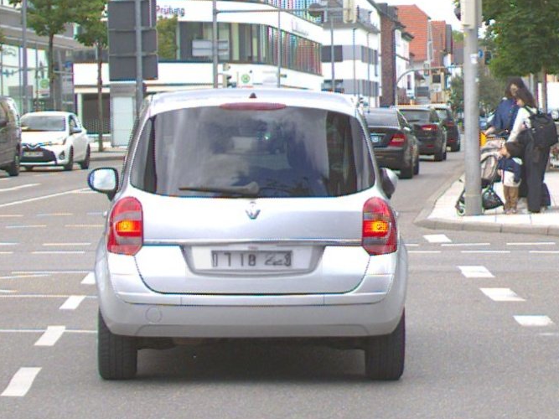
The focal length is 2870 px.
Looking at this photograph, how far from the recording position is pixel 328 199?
48.0 feet

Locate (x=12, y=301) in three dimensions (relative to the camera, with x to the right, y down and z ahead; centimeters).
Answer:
(-192, 65, 2084)

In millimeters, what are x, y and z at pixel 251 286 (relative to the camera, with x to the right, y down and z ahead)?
(-139, 385, 14574)

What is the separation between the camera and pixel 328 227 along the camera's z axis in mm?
14643

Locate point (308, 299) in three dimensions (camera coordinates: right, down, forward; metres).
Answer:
(0.15, 0.45, 14.58)

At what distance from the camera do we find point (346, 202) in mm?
14681

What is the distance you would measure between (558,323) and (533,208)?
15948 millimetres

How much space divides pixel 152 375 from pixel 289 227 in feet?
3.60

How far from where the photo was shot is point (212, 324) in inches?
575

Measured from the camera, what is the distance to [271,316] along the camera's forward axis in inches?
574

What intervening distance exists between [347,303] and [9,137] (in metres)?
49.8

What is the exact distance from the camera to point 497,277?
24.0 meters

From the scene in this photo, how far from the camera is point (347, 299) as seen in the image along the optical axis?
14.6 m

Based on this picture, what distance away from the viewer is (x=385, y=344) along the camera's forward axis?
49.7ft

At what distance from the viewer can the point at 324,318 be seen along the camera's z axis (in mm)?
14600
